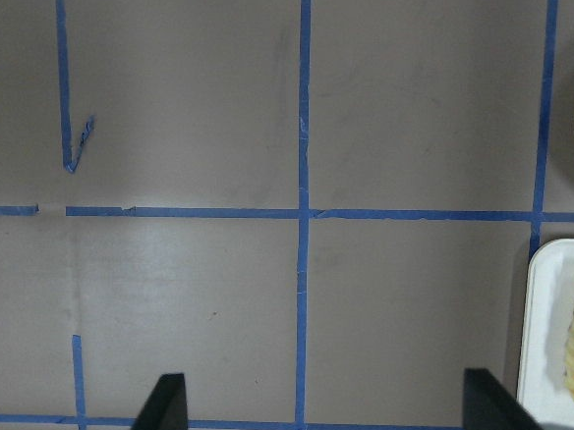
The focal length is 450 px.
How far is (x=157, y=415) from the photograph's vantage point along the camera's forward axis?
0.389 feet

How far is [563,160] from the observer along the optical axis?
1.490ft

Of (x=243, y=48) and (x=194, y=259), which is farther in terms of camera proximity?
(x=194, y=259)

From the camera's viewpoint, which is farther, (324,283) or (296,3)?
(324,283)

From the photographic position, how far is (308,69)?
17.78 inches

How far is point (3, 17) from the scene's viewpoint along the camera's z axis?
457mm

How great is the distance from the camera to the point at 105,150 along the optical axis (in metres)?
0.471

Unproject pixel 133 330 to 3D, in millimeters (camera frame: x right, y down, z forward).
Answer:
(-168, 126, 499)

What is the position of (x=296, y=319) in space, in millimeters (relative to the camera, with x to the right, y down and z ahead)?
(10, 113, 491)

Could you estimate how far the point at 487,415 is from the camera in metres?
0.126

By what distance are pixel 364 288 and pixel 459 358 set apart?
5.15 inches

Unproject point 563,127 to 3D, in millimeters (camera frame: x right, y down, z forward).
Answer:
(277, -88, 449)

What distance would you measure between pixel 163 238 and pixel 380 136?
24.9cm

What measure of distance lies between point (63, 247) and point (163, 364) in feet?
0.548

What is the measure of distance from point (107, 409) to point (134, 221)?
0.221m

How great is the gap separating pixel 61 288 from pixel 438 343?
413 millimetres

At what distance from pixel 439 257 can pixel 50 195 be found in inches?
16.31

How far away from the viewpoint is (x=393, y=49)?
1.461 feet

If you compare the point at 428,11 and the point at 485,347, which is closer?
the point at 428,11

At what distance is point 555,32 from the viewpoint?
0.436m

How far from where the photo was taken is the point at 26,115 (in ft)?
1.541
